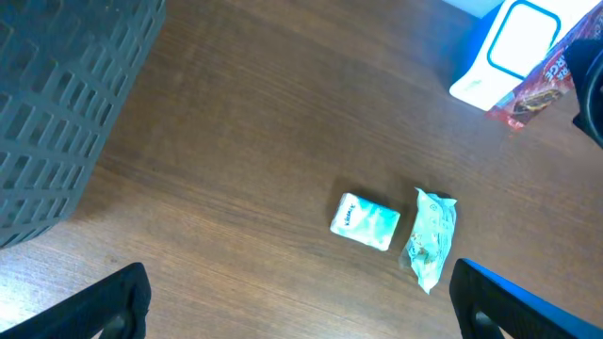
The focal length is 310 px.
A gripper closing on the small teal pack needs an opening of about 53 mm.
Physically, the small teal pack is about 77 mm in length.
The vector from the small teal pack at (x=366, y=221) to the scanner at (x=499, y=56) has a length of 275 mm.
